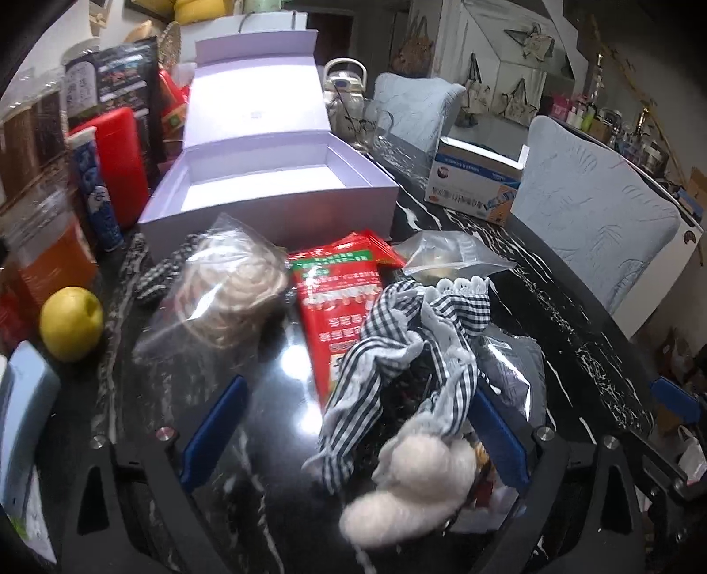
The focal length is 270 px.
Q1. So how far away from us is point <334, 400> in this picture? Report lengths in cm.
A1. About 9.8 cm from the camera.

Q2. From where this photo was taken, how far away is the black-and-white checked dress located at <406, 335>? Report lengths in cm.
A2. It's about 10.5 cm away.

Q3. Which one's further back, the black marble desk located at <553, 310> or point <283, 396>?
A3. That would be the black marble desk located at <553, 310>.

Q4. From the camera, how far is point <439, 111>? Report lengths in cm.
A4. It's 51.8 cm away.

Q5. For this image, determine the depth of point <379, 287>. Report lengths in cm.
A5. Around 17.1 cm.

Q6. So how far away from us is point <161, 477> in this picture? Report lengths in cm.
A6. Roughly 4.5 cm from the viewpoint.

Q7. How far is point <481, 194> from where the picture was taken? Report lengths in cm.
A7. Point <481, 194> sits about 30.1 cm away.

